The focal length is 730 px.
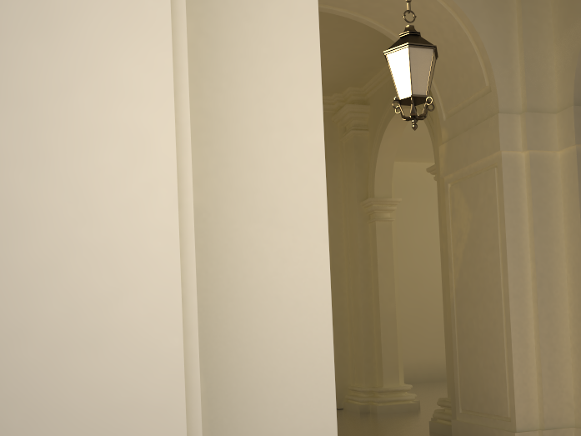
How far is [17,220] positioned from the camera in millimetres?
2098

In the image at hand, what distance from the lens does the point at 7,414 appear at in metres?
2.00

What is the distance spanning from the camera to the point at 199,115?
8.85ft

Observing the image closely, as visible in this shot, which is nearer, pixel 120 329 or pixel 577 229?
pixel 120 329

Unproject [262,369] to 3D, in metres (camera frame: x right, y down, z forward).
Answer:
(-0.10, 0.55, 2.60)

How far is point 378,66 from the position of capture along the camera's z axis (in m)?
14.1

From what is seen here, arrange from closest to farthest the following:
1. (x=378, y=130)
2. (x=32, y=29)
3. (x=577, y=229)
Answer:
(x=32, y=29) → (x=577, y=229) → (x=378, y=130)

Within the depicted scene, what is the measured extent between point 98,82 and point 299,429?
4.43 feet

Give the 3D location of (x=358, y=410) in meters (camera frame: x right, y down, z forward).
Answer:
(1.33, 3.81, 14.10)

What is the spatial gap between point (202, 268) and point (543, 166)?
6518 millimetres

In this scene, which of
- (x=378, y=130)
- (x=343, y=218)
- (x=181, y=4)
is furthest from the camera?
(x=343, y=218)

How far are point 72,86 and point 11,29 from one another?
22 cm

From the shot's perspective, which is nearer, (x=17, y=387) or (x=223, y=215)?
(x=17, y=387)

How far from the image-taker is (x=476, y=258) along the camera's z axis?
8.70m

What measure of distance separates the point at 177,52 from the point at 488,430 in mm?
7094

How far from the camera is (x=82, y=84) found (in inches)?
86.9

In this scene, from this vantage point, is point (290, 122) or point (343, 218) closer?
point (290, 122)

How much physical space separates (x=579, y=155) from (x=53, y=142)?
7055mm

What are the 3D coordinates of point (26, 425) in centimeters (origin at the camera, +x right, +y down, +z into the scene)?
(-73, 57, 201)

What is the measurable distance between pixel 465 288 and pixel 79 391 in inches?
292

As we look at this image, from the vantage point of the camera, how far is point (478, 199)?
8704 millimetres

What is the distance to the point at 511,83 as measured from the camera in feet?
27.6

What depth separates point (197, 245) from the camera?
2617mm
